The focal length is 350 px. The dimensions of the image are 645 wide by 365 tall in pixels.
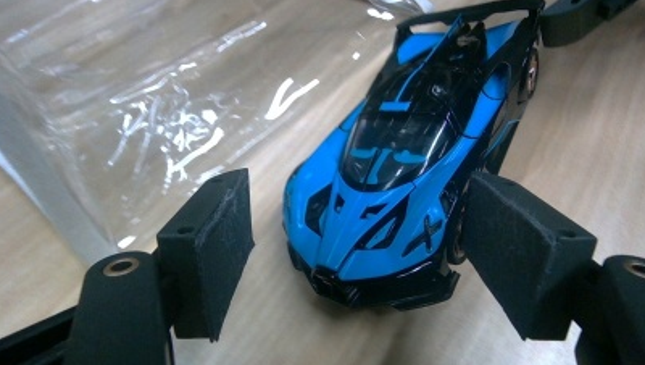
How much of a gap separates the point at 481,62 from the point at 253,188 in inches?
4.28

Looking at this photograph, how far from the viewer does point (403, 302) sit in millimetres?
96

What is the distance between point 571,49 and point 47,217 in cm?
30.0

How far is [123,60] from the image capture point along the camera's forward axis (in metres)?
0.24

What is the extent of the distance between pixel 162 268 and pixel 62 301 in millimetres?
107

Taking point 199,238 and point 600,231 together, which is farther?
point 600,231

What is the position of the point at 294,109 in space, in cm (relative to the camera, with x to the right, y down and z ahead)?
(-1.6, -4.1, 19.7)

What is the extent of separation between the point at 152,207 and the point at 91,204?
3.2 cm

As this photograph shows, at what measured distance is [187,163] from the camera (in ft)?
0.59

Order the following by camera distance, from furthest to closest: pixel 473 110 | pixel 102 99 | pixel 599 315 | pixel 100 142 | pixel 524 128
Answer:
pixel 102 99 > pixel 100 142 > pixel 524 128 > pixel 473 110 > pixel 599 315

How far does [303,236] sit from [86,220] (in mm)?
121

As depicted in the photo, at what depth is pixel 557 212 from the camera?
0.234 ft

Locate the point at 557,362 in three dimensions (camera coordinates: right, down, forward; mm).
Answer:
(76, 58, 112)

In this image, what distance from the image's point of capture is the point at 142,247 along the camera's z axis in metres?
0.15

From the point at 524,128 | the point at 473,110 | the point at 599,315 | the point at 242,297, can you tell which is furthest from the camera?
the point at 524,128

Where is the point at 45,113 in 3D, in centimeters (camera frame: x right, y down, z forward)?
(-16.9, -4.2, 21.4)

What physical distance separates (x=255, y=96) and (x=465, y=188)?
14.3 cm

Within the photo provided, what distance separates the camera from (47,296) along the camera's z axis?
0.467 ft

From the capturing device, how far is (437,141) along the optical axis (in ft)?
0.34

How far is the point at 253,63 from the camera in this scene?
8.90 inches

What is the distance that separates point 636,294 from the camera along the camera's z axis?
0.180ft

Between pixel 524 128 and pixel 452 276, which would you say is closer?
pixel 452 276
